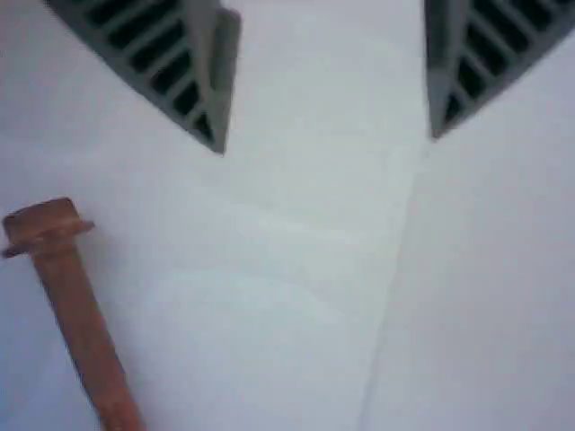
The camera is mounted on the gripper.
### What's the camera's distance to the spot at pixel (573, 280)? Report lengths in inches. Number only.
8.4

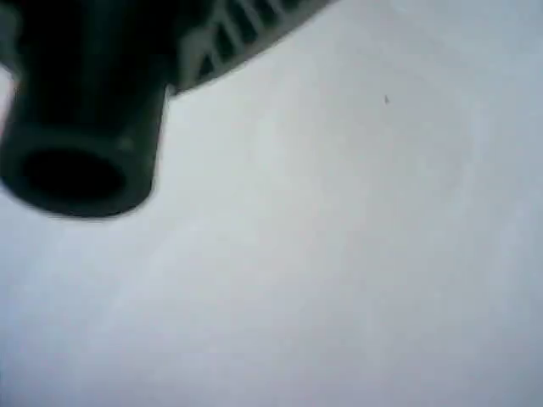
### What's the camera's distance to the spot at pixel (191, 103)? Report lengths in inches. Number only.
7.3

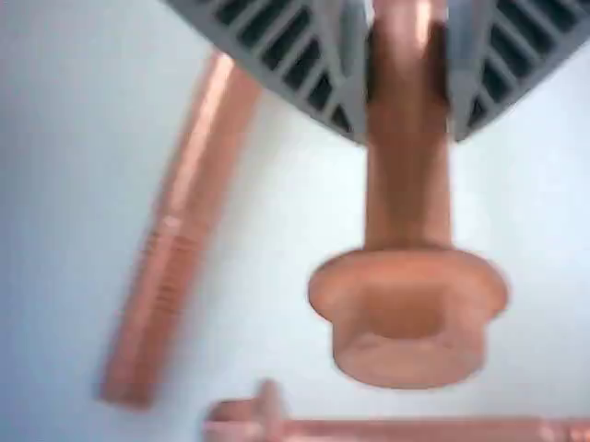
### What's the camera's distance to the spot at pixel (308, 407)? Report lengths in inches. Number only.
8.4

